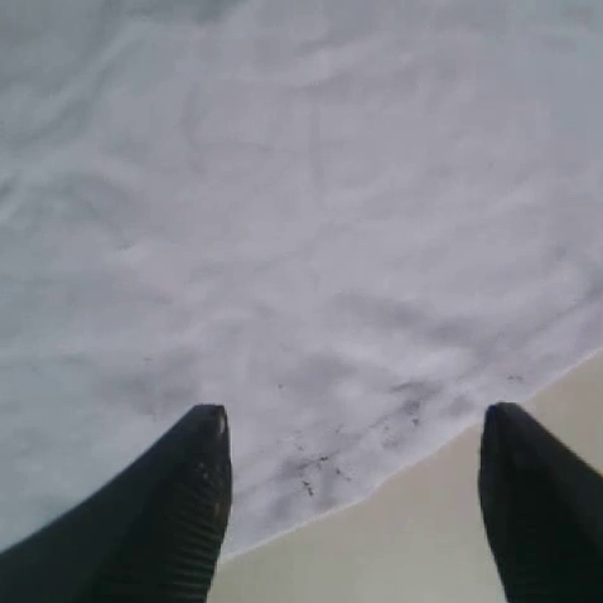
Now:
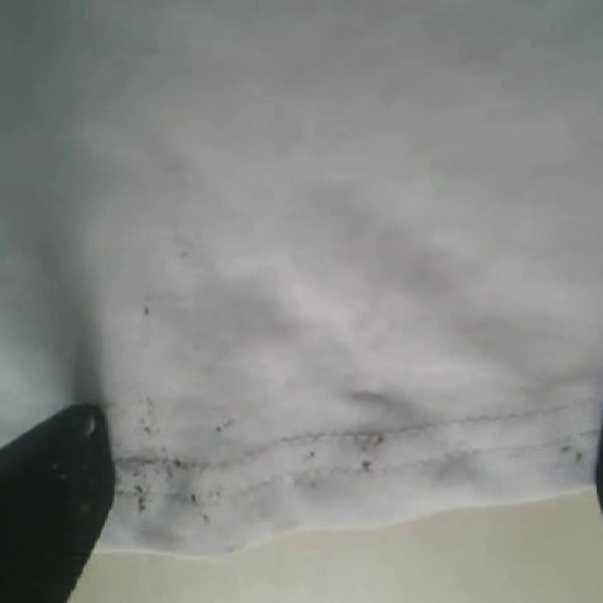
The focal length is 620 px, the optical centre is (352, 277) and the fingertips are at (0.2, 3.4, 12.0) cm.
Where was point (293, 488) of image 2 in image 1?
[384, 450]
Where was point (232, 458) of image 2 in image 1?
[349, 443]
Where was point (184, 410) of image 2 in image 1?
[317, 428]
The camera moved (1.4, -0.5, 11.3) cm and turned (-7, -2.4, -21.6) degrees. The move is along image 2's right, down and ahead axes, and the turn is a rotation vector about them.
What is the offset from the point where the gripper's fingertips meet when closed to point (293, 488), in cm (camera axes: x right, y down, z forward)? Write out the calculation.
In image 1: (384, 450)
Lens distortion: small
With the camera's turn undone = (384, 450) rotated by (7, 2.4, 21.6) degrees = (358, 377)
Parallax in y = 377 - 488 = -111 px
Pixels from centre = 377 - 277 = 100 px
Depth = (focal length * move down - pixels from centre * move ahead) / parallax = (620 * (-0.5) - 100 * 11.3) / (-111) = (-310 - 1130) / (-111) = -1440 / (-111) = 13.0 cm
Right of the camera = (x - centre x) * depth / focal length = (293 - 352) * 13.0 / 620 = -1.2 cm
Down from the camera = (y - centre y) * depth / focal length = (488 - 277) * 13.0 / 620 = 4.4 cm
Offset = (right, down, depth) - fingertips = (-1.2, 4.4, 13.0) - (0.2, 3.4, 12.0) = (-1.4, 1.0, 1.0) cm
Between the fingers? maybe
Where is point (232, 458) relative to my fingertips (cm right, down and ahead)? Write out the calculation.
In image 1: (349, 443)
Lens distortion: small
With the camera's turn undone = (349, 443) rotated by (7, 2.4, 21.6) degrees = (329, 358)
Parallax in y = 358 - 458 = -100 px
Pixels from centre = 358 - 277 = 81 px
Depth = (focal length * move down - pixels from centre * move ahead) / parallax = (620 * (-0.5) - 81 * 11.3) / (-100) = (-310 - 915.3) / (-100) = -1225.3 / (-100) = 12.3 cm
Right of the camera = (x - centre x) * depth / focal length = (232 - 352) * 12.3 / 620 = -2.4 cm
Down from the camera = (y - centre y) * depth / focal length = (458 - 277) * 12.3 / 620 = 3.6 cm
Offset = (right, down, depth) - fingertips = (-2.4, 3.6, 12.3) - (0.2, 3.4, 12.0) = (-2.6, 0.2, 0.3) cm
Between the fingers? maybe
